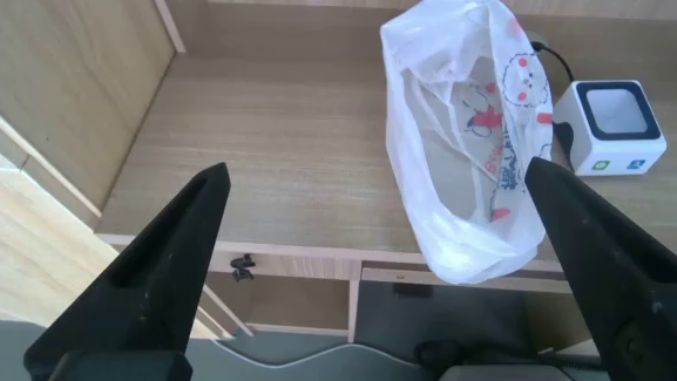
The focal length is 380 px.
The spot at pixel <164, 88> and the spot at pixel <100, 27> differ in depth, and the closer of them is the spot at pixel <100, 27>.
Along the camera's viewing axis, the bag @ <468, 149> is fifty-two centimetres out.
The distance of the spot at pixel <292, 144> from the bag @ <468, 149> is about twenty-four centimetres.
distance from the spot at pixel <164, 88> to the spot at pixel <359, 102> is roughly twenty-nine centimetres
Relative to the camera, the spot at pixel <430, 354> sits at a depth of one hundred four centimetres.
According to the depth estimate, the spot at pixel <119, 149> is fifty-one centimetres from the camera.
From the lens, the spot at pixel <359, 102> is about fifty-seven centimetres away.
